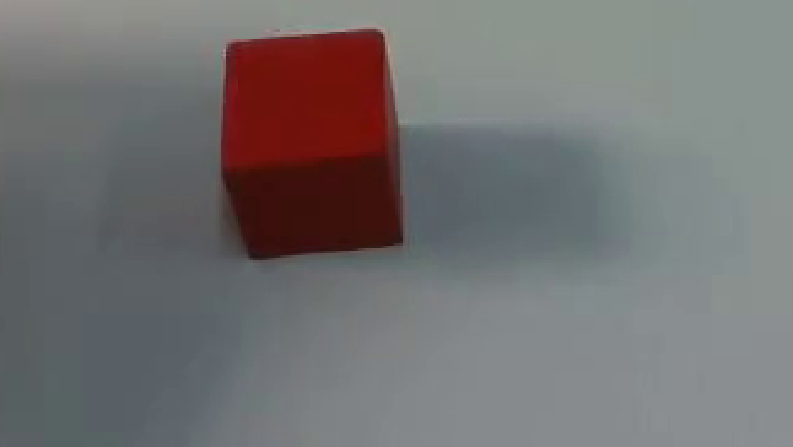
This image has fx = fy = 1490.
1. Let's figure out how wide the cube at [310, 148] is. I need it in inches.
about 2.0 in
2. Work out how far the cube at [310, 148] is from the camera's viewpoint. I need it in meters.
about 0.432 m
